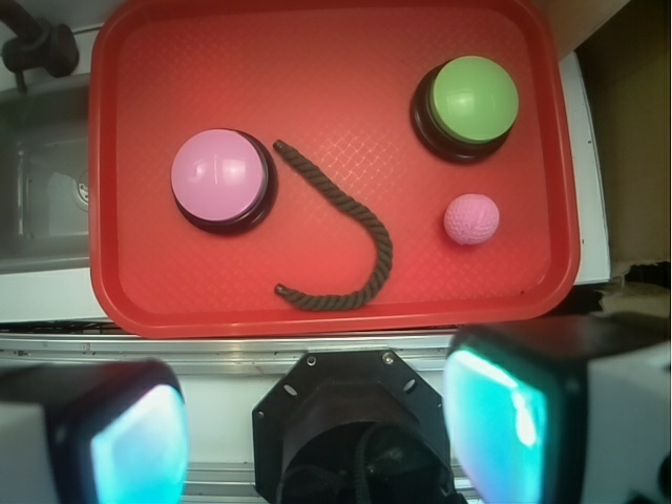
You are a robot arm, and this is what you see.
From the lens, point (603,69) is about 0.29 metres away.
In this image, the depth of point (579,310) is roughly 0.30 metres.
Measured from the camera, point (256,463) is 0.26 metres away.
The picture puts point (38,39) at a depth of 0.26 metres.
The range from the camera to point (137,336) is 0.28 metres.
